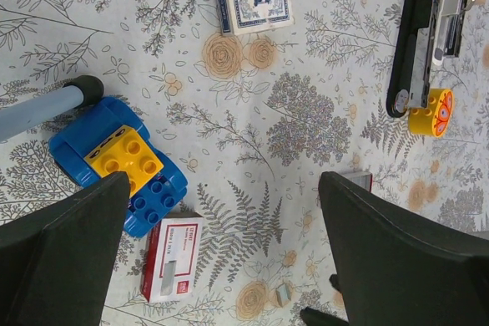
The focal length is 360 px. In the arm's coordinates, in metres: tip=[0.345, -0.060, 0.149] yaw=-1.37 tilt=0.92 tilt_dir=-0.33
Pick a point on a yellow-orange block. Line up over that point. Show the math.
Yellow-orange block: pixel (122, 154)
Where the gripper would land: (153, 147)
Error right in the picture ≈ -0.019 m
Error up in the picture ≈ -0.002 m
Picture right, in the arm's axes = (cos(yaw), sin(yaw)) = (cos(-1.37), sin(-1.37)) = (0.199, -0.980)
Picture up, in the arm's axes = (-sin(yaw), cos(yaw)) = (0.980, 0.199)
Move = error right × picture right + error up × picture up = -0.019 × (0.199, -0.980) + (-0.002) × (0.980, 0.199) = (-0.006, 0.018) m
Goal = tip + move = (0.345, -0.060) + (-0.006, 0.018) = (0.339, -0.042) m
Distance to move = √((-0.006)² + 0.018²) = 0.019 m
Lined up before moving (within 0.02 m)? 0.019 < 0.02, so yes
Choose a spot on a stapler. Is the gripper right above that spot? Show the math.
Stapler: pixel (439, 2)
Where the gripper would land: (153, 147)
Error right in the picture ≈ 0.367 m
Error up in the picture ≈ 0.138 m
Picture right, in the arm's axes = (cos(yaw), sin(yaw)) = (cos(-1.37), sin(-1.37)) = (0.199, -0.980)
Picture up, in the arm's axes = (-sin(yaw), cos(yaw)) = (0.980, 0.199)
Move = error right × picture right + error up × picture up = 0.367 × (0.199, -0.980) + 0.138 × (0.980, 0.199) = (0.208, -0.332) m
Goal = tip + move = (0.345, -0.060) + (0.208, -0.332) = (0.553, -0.392) m
Distance to move = √(0.208² + (-0.332)²) = 0.392 m
Lined up (within 0.02 m)? 0.392 ≥ 0.02, so no
